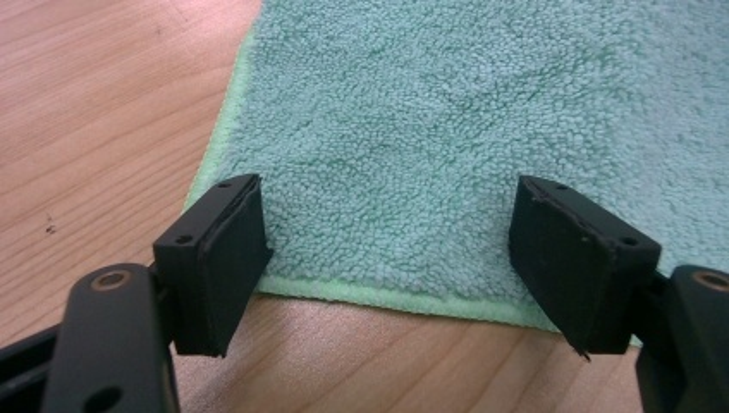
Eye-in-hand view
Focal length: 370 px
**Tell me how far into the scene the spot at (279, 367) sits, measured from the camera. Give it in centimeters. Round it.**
9 centimeters

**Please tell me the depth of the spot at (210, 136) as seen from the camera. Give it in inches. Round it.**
5 inches

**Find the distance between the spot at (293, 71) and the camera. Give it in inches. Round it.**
5 inches

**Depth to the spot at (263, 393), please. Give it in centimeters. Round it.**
9 centimeters

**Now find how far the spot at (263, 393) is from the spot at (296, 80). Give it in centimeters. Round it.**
9 centimeters

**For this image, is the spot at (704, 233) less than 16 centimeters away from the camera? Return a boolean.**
True

